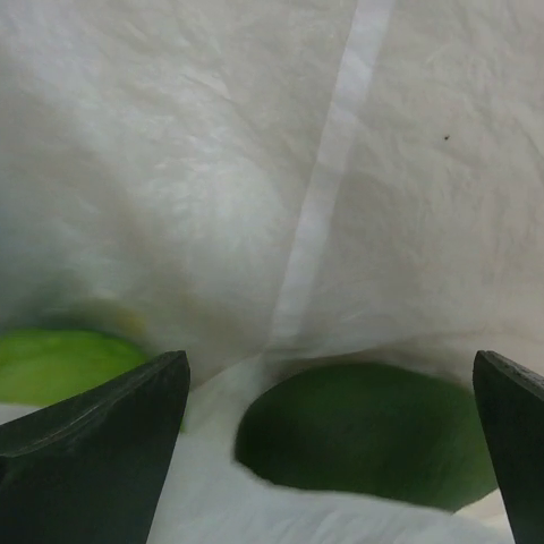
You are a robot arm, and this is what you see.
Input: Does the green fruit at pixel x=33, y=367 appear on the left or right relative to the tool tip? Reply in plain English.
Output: Hmm, left.
